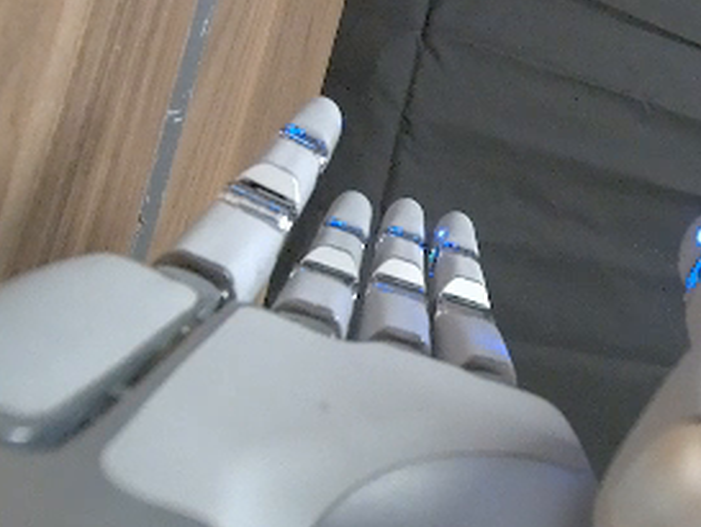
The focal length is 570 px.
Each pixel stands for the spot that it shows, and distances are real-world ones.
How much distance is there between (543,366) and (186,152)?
1.611ft

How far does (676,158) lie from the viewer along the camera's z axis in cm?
62.1

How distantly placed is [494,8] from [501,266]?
0.271m

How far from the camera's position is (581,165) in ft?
2.045

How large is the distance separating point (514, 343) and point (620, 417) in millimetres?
166

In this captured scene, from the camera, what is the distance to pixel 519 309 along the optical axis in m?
0.644

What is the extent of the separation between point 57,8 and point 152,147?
8.3 centimetres

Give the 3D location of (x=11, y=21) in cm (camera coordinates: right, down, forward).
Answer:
(-8.5, -6.0, 17.3)

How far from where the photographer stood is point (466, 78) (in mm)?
611

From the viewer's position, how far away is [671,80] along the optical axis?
0.611 metres

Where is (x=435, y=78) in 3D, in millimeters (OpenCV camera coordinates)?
(93, -188, 611)

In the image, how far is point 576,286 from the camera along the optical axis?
0.640 metres

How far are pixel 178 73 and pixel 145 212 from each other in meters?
0.058

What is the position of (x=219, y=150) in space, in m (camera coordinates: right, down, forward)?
(-0.068, -0.059, 0.342)

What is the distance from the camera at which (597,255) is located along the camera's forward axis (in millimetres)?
636

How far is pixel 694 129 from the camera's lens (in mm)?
617

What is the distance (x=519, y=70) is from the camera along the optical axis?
2.005 ft
